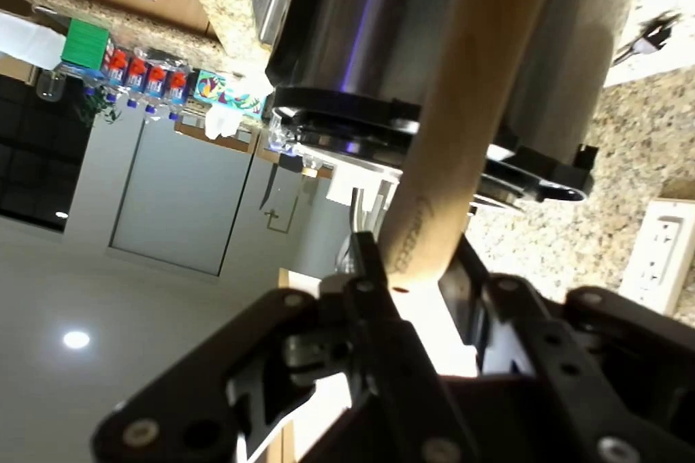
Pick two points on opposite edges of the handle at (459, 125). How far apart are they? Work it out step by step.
Actual size ≈ 2.1 cm
Edge pixels: (422, 112), (493, 137)
Size in pixels = √((493 − 422)² + (137 − 112)²) = 75 px
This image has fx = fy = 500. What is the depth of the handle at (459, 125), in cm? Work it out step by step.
Depth = focal length × actual size / size in pixels = 500 × 2.1 / 75 = 14.0 cm
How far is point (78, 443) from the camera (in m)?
4.491
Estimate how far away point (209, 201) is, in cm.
520.8
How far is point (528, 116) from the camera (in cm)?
30.4
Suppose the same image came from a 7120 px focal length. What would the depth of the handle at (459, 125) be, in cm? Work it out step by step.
Depth = focal length × actual size / size in pixels = 7120 × 2.1 / 75 = 199.4 cm
